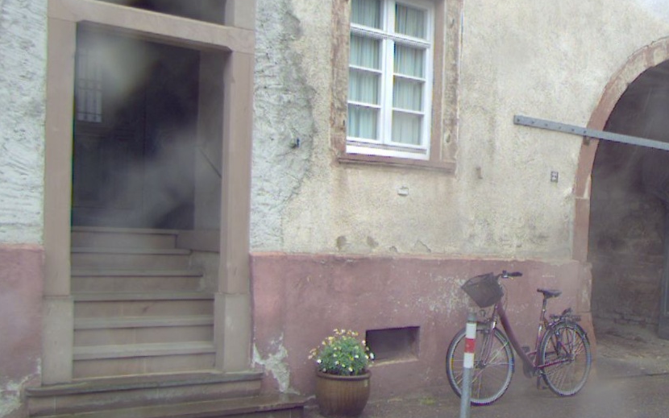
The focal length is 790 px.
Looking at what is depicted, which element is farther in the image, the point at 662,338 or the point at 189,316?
the point at 662,338

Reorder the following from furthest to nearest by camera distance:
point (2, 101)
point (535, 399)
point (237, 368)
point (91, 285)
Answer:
1. point (535, 399)
2. point (91, 285)
3. point (237, 368)
4. point (2, 101)

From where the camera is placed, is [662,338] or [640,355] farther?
[662,338]

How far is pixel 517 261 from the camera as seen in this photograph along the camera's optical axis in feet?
25.1

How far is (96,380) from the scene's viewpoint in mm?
5830

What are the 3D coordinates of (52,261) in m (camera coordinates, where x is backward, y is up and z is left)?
(-5.61, -0.35, 1.88)

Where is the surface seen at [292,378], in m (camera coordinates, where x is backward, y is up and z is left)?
(-6.42, -1.32, 0.33)

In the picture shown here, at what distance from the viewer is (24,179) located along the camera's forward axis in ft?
18.2

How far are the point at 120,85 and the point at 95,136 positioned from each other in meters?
0.51

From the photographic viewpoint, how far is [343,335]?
6.38m

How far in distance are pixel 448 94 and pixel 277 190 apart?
6.38ft

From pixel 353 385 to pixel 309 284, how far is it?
88 centimetres

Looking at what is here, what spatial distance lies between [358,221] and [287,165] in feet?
2.58

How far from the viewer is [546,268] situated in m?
7.90

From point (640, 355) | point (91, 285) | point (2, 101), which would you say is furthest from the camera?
point (640, 355)

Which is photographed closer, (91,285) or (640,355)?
(91,285)

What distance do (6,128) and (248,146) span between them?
1.70 metres

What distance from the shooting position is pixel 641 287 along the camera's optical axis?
39.7ft

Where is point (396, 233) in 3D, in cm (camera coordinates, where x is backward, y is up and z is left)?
(-704, -22, -56)

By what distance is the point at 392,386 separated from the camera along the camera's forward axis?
6.90 m

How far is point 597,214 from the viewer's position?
12.9 metres

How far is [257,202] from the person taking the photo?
6.42m

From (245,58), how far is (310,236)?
1447mm
